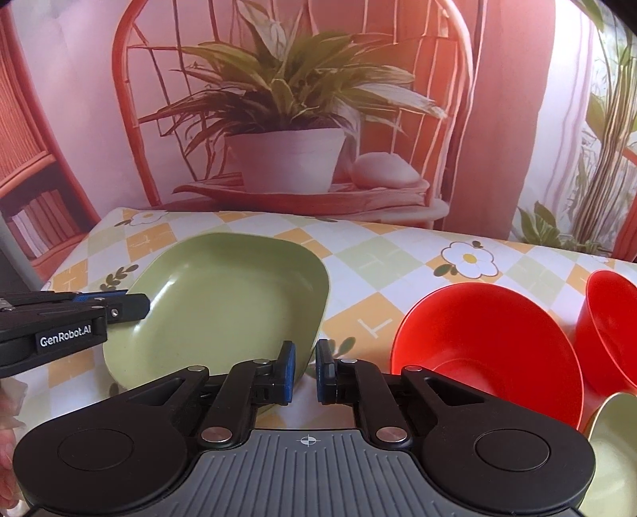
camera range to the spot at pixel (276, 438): 56 mm
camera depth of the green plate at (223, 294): 207 mm
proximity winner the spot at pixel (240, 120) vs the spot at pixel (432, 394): the spot at pixel (432, 394)
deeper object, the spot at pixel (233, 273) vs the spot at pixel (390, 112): the spot at pixel (390, 112)
